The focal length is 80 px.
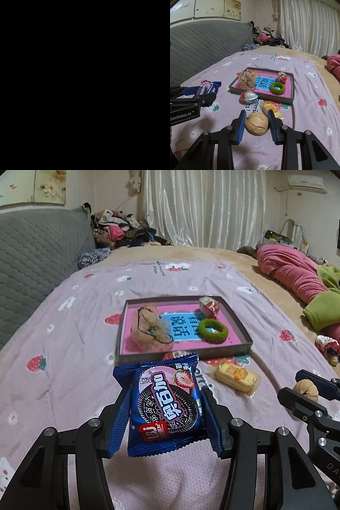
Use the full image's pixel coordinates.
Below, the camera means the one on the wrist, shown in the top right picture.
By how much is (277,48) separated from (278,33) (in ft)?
4.17

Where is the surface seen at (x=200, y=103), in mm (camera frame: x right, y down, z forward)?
(-91, 28, 108)

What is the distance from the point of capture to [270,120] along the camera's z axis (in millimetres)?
91

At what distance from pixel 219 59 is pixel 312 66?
1.03m

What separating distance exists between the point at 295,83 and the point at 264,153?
1.275 ft

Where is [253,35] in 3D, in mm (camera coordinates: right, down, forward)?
(-55, -1166, 1619)

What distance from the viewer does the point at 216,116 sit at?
0.863 ft

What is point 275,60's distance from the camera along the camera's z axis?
28.69 inches

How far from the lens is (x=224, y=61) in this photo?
2.426 ft

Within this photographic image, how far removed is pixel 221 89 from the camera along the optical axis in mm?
403

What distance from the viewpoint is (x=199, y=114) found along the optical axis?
8.8 cm

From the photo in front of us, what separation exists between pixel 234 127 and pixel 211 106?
0.29 meters

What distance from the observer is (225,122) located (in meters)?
0.24

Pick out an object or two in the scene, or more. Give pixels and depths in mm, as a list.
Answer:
- tan walnut (256,124): 89 mm

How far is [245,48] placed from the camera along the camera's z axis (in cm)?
127.0

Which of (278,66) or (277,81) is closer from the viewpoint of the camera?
(277,81)

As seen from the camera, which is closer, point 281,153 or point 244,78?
point 281,153
